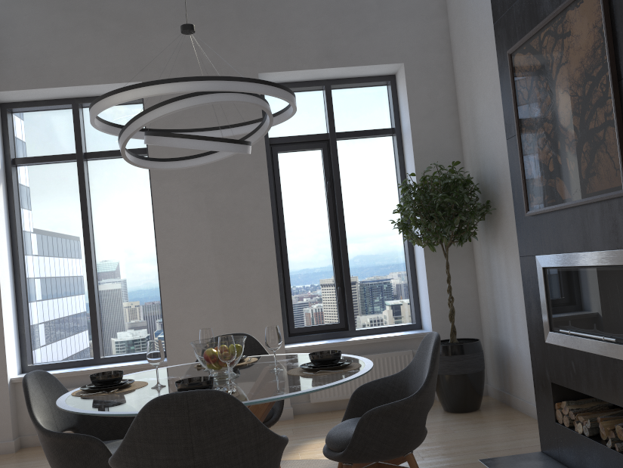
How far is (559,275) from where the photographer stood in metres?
3.67

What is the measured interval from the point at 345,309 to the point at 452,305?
116 cm

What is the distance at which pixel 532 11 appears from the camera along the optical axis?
3.70m

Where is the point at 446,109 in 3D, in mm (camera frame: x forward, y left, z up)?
(6002, -1208, 1113)

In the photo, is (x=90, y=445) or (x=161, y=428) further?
(x=90, y=445)

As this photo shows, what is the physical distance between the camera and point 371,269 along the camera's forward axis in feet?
20.7

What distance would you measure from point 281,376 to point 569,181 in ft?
5.75

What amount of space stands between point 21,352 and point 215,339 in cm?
325

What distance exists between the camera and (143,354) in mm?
5951

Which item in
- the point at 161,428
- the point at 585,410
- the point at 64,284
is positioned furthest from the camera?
the point at 64,284

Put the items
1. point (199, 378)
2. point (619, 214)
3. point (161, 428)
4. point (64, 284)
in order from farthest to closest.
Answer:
1. point (64, 284)
2. point (619, 214)
3. point (199, 378)
4. point (161, 428)

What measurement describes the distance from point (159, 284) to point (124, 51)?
205cm

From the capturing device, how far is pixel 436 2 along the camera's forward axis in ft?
19.9

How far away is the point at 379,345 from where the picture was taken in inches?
235

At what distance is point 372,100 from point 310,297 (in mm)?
1970

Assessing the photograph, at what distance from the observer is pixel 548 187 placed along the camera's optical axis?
366cm

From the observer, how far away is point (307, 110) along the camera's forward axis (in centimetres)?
636

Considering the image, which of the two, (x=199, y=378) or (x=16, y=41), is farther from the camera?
(x=16, y=41)

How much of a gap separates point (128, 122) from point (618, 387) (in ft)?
8.50

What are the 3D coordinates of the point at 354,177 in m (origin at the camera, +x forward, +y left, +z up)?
(6.36, -0.41, 0.54)

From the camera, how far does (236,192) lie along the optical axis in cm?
578

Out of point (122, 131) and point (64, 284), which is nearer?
point (122, 131)

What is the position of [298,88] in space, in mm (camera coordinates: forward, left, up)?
(6276, 120, 1355)
